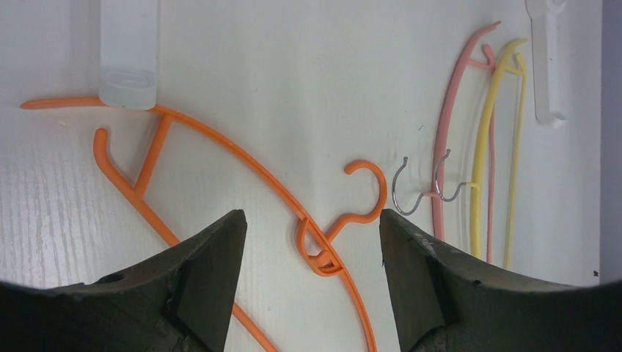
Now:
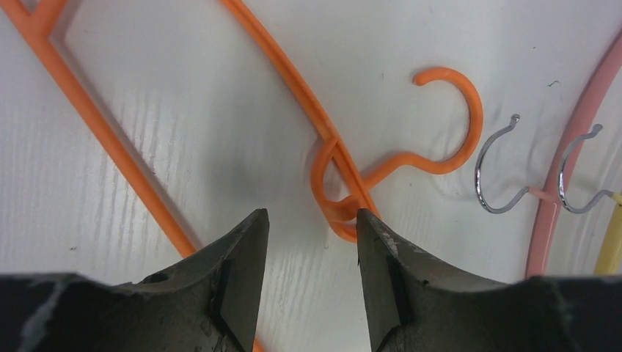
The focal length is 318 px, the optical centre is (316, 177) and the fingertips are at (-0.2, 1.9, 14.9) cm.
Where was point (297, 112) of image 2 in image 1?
[282, 209]
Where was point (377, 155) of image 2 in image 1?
[331, 218]
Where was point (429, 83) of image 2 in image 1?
[354, 172]
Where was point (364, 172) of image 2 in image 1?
[326, 233]
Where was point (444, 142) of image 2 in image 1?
[367, 202]
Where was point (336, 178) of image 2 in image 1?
[311, 241]
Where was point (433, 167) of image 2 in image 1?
[364, 219]
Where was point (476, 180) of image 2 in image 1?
[393, 198]
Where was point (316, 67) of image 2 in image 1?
[287, 178]
